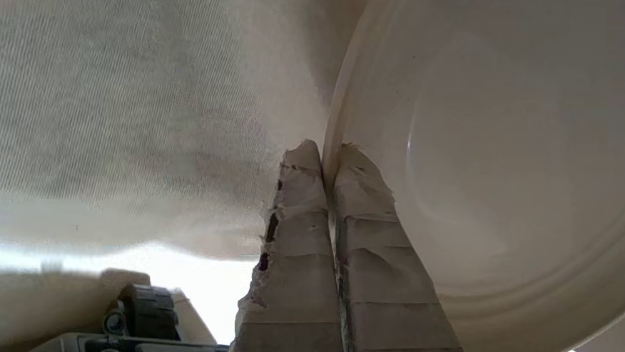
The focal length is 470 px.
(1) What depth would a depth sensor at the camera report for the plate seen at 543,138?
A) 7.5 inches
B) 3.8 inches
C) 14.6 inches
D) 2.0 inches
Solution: A) 7.5 inches
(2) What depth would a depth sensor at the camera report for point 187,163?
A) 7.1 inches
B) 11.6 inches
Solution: A) 7.1 inches
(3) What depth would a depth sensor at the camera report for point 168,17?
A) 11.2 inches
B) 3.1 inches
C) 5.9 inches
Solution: C) 5.9 inches
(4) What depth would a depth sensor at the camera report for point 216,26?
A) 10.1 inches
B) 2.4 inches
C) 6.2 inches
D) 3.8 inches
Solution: C) 6.2 inches
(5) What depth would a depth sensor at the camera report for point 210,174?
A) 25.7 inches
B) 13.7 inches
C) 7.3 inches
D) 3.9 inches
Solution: C) 7.3 inches
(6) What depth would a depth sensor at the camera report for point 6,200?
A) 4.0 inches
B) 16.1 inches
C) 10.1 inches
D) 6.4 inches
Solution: D) 6.4 inches
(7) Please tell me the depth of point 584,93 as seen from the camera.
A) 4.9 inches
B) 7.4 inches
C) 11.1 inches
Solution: B) 7.4 inches
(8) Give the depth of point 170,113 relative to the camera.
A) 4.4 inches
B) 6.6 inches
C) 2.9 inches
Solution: B) 6.6 inches
